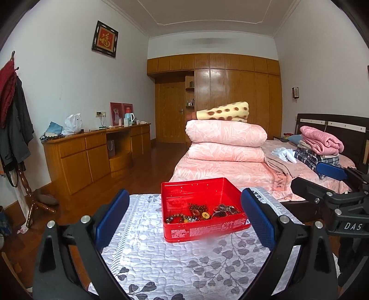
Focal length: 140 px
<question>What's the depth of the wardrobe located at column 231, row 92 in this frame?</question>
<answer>323.3 centimetres</answer>
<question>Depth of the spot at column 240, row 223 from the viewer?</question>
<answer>32.7 centimetres</answer>
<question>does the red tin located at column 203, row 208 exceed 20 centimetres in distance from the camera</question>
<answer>yes</answer>
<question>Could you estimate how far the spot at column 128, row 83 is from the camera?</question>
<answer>279.7 centimetres</answer>
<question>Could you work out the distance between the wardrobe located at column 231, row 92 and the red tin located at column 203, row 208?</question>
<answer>342.9 centimetres</answer>
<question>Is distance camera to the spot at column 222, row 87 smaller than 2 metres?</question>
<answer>no</answer>
